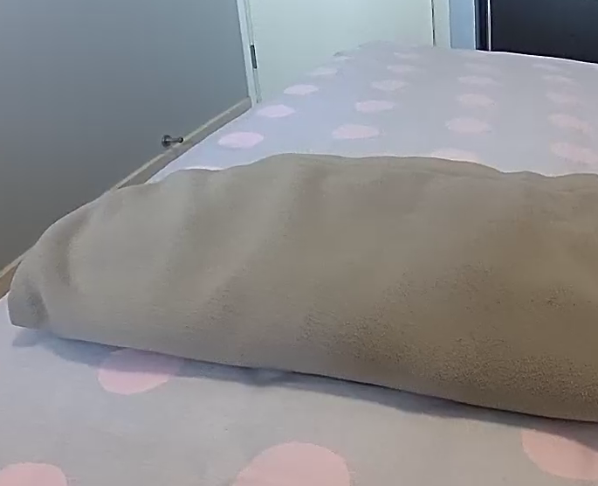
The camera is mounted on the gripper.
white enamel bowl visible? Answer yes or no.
no
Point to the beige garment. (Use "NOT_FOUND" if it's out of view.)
column 343, row 283
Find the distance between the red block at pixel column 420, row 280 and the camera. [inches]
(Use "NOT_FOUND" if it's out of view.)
NOT_FOUND
